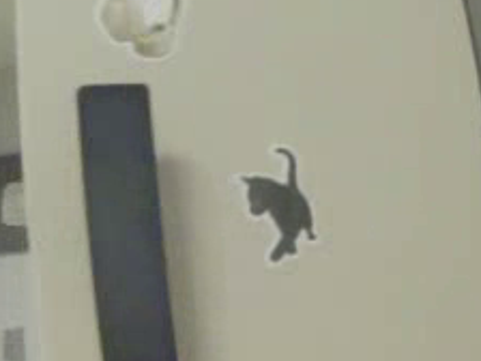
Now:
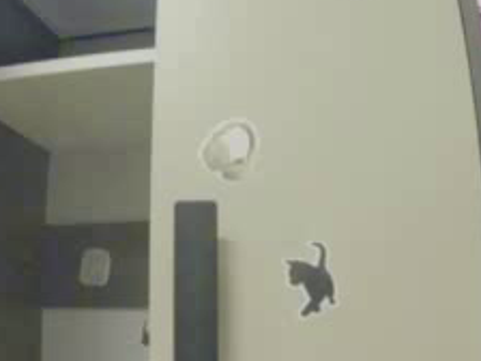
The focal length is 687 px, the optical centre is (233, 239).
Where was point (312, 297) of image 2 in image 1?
[283, 232]
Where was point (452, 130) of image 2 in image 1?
[438, 2]
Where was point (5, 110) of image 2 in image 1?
out of view
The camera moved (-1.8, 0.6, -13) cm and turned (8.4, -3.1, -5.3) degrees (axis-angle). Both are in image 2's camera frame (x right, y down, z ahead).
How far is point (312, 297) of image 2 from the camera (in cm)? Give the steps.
In image 1: (283, 232)
Lens distortion: too large to triangulate
Estimated depth ≈ 48.0 cm
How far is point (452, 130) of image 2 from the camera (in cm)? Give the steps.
In image 1: (438, 2)
Lens distortion: too large to triangulate
Estimated depth ≈ 51.6 cm
